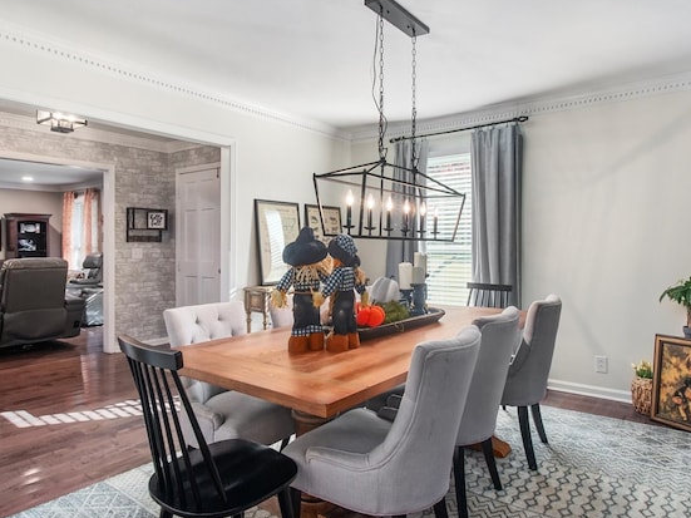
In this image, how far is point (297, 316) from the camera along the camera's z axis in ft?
7.09

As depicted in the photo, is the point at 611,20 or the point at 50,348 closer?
the point at 611,20

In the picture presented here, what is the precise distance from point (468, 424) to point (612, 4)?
2.27 m

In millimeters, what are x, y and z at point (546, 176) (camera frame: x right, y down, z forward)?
(1742, -718, 4214)

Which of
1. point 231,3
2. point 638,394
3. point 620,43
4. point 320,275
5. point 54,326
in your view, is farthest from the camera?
point 54,326

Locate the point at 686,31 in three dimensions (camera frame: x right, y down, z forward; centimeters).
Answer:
(202, -135, 287)

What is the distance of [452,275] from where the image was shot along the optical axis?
16.0 feet

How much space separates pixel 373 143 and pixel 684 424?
12.3 feet

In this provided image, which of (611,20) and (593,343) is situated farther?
(593,343)

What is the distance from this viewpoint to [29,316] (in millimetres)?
5523

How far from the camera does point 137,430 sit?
10.7ft

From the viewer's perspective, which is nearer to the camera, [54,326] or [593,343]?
[593,343]

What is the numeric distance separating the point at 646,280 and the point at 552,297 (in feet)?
5.29

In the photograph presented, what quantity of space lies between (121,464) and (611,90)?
4.34 m

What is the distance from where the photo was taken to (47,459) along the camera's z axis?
111 inches

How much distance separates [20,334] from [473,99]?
536 cm

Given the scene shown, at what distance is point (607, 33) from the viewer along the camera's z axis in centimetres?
289

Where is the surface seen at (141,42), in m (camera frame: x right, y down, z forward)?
(-1.29, -1.37, 3.10)

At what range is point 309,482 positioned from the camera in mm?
1659

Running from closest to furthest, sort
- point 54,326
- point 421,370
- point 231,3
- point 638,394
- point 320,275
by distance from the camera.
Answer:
point 421,370
point 320,275
point 231,3
point 638,394
point 54,326

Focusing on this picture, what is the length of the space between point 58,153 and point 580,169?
5278 millimetres

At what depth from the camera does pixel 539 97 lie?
4145mm

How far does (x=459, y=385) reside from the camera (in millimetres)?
1573
